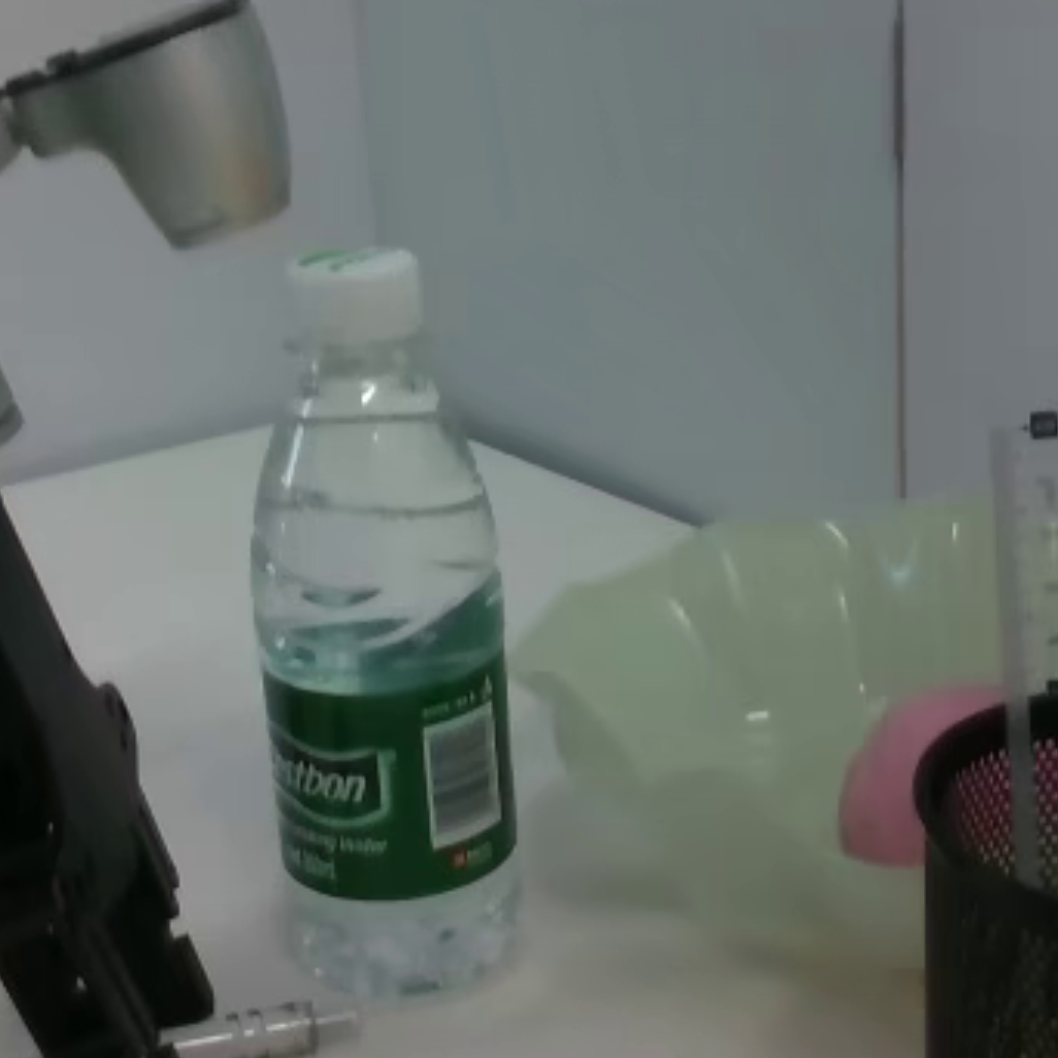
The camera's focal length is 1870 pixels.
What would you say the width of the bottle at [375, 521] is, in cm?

about 5.7 cm

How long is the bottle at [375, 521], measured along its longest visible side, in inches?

about 7.0 in

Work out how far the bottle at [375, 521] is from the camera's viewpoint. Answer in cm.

about 42.1 cm

